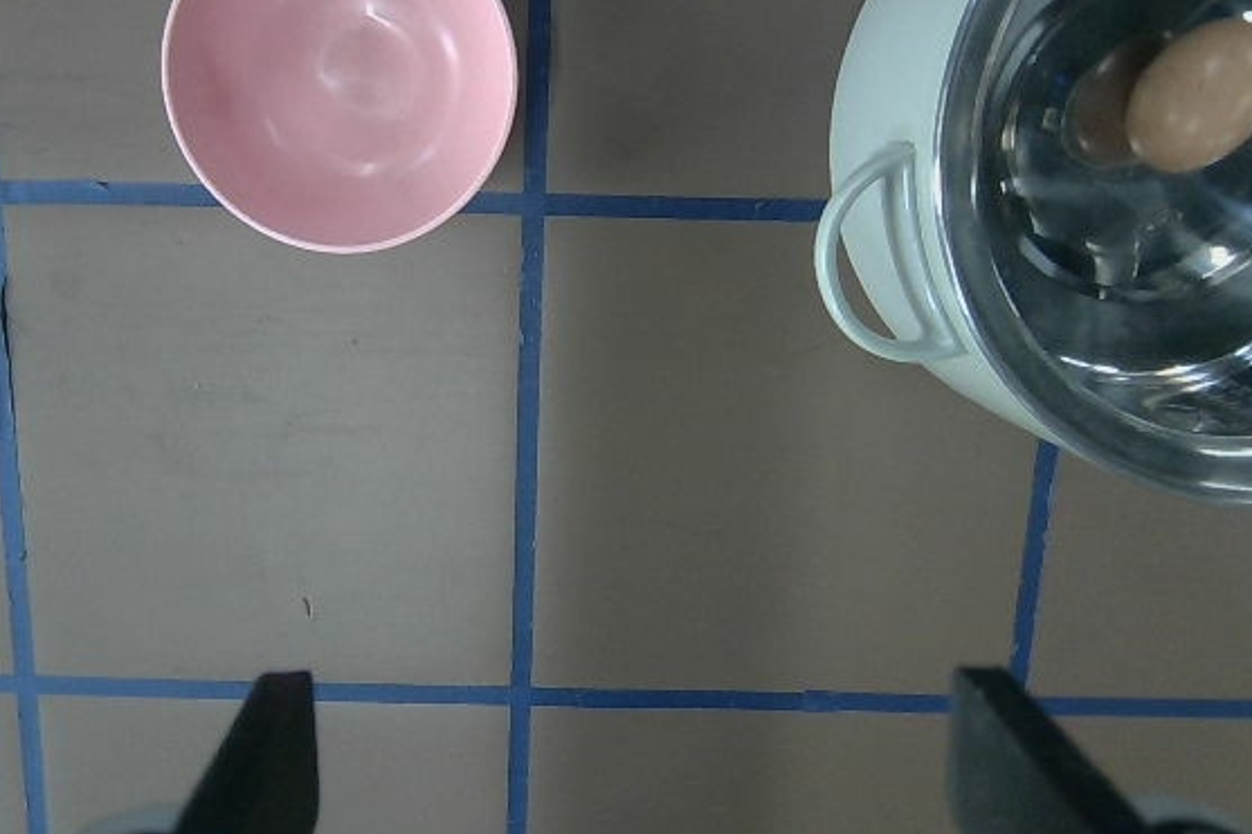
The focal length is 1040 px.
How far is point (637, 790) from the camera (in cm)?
51.6
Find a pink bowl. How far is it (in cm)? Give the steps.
Position in the image: (338, 57)
Endpoints: (162, 70), (515, 70)
Span in the image = 515 - 162 = 353 px
True span ≈ 13.5 cm
Distance = focal length * true span / span in the image = 1040 * 13.5 / 353 = 39.8 cm
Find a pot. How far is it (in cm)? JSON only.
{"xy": [1071, 288], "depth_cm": 41.6}
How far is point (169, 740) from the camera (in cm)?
51.2
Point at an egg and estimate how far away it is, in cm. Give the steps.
Position in the image: (1192, 113)
Endpoints: (1191, 30), (1191, 169)
Span in the image = 169 - 30 = 139 px
True span ≈ 5.1 cm
Distance = focal length * true span / span in the image = 1040 * 5.1 / 139 = 38.2 cm
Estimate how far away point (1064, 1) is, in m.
0.39
